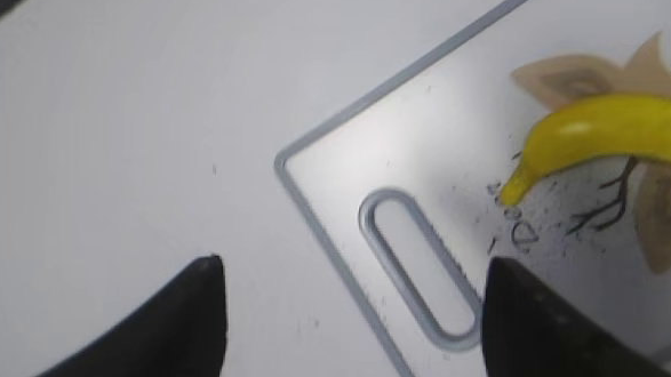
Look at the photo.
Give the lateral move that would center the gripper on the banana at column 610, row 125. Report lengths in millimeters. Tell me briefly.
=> Around 137 mm right.
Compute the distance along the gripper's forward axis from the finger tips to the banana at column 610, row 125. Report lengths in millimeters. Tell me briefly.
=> About 182 mm, forward only.
